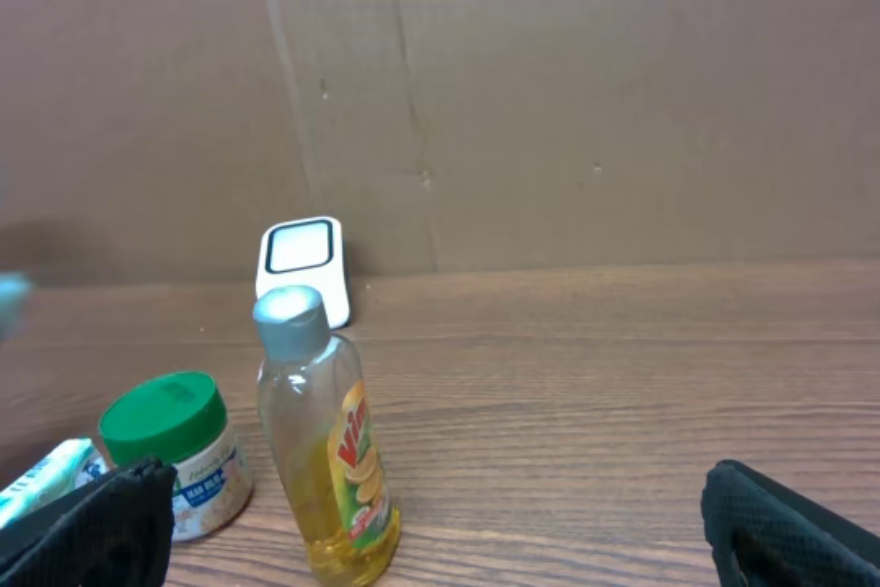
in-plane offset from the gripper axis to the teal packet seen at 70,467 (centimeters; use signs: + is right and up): [-22, -14]
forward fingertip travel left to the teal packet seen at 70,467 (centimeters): 15
